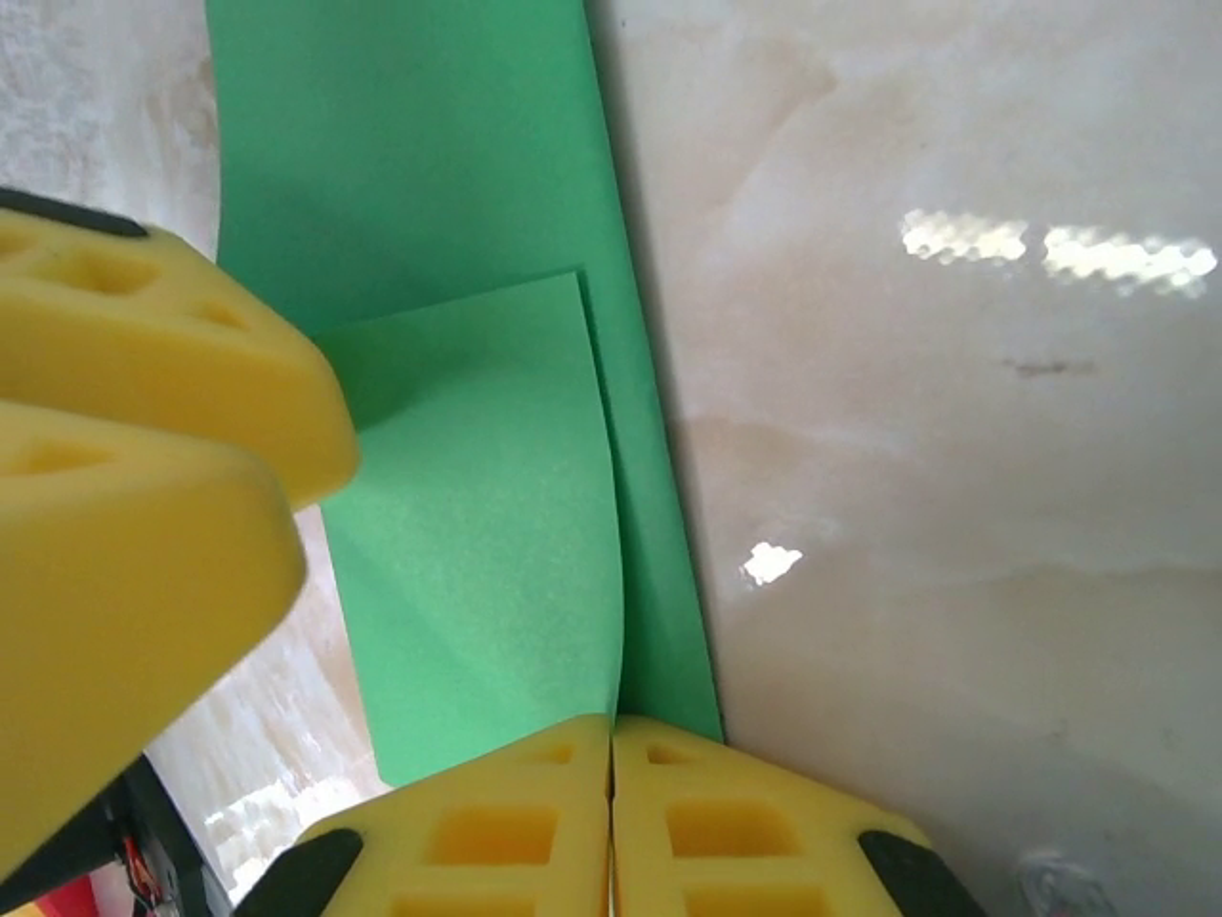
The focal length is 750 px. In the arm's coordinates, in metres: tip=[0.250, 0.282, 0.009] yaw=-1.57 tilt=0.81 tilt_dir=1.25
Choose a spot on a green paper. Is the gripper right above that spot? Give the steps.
Green paper: pixel (417, 151)
Going straight down, the gripper lands at: (617, 749)
Gap right in the image ~ -0.028 m
Gap up in the image ~ 0.073 m
Image right, in the arm's axes = (cos(yaw), sin(yaw)) = (cos(-1.57), sin(-1.57)) = (0.001, -1.000)
Image up, in the arm's axes = (-sin(yaw), cos(yaw)) = (1.000, 0.001)
Move = gap right * image right + gap up * image up = -0.028 * (0.001, -1.000) + 0.073 * (1.000, 0.001) = (0.073, 0.028) m
New position = tip + move = (0.250, 0.282) + (0.073, 0.028) = (0.323, 0.310) m
Distance to move = sqrt(0.073**2 + 0.028**2) = 0.078 m
Lined up (within 0.02 m)? 0.078 >= 0.02, so no
